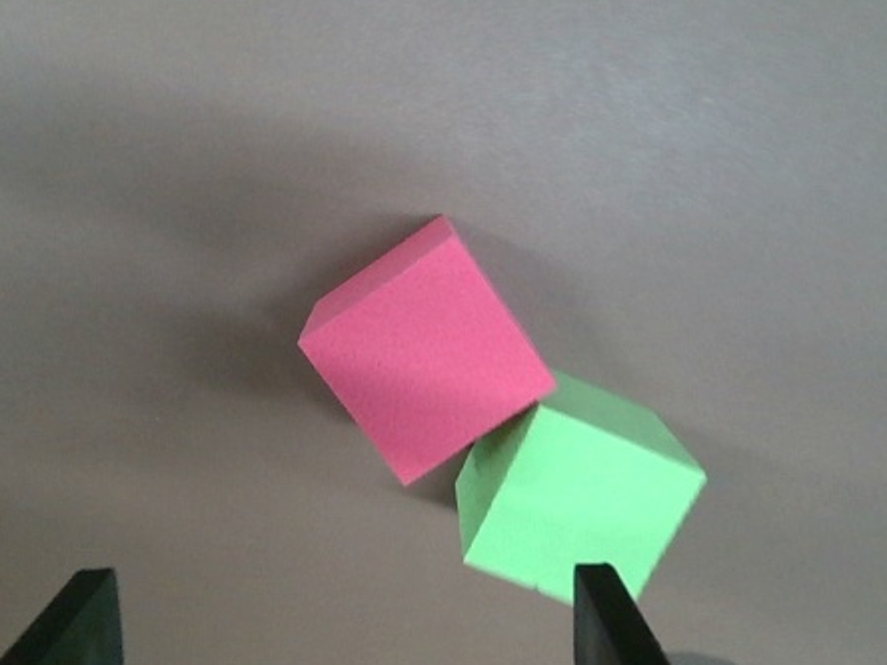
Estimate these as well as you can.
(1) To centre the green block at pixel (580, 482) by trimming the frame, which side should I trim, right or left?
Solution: left
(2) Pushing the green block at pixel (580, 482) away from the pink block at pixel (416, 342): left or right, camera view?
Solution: right
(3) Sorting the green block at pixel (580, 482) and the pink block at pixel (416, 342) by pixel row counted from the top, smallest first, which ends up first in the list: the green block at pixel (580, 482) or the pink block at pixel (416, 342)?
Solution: the pink block
